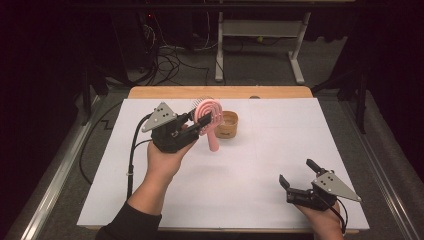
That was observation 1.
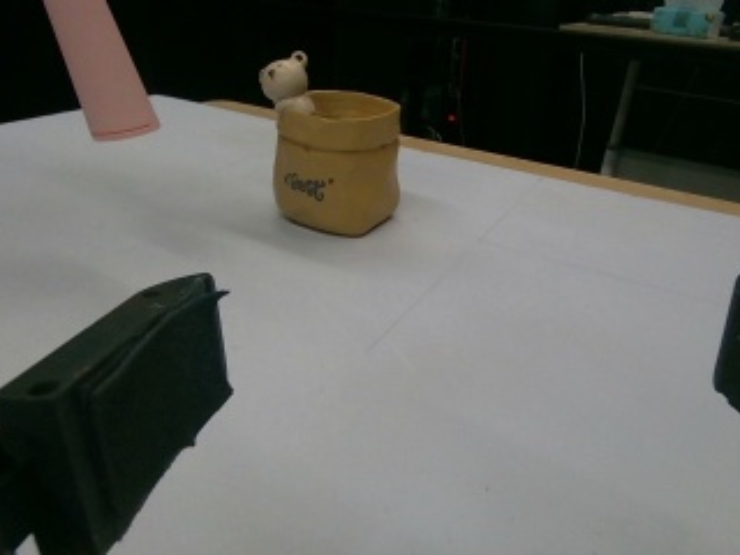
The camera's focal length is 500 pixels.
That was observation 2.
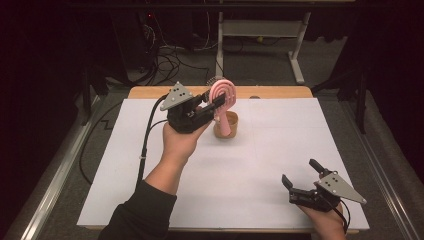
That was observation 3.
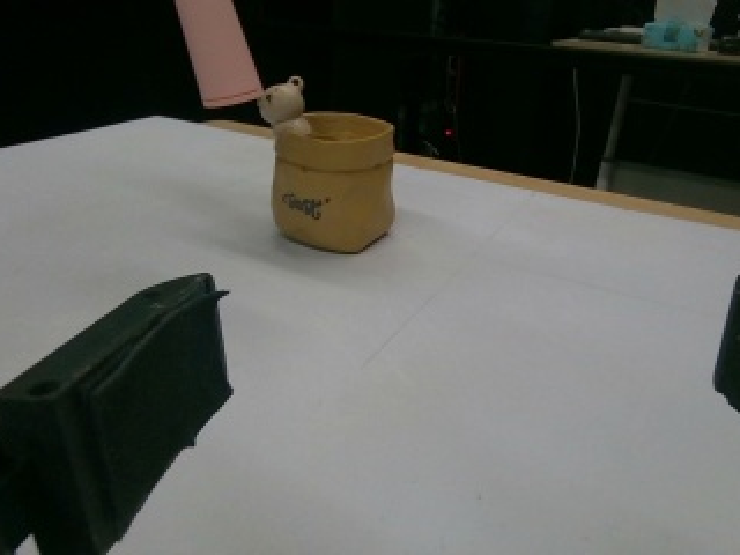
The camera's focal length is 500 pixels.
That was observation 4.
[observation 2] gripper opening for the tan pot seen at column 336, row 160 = 7.7 centimetres
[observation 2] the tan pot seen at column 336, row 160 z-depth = 30.0 centimetres
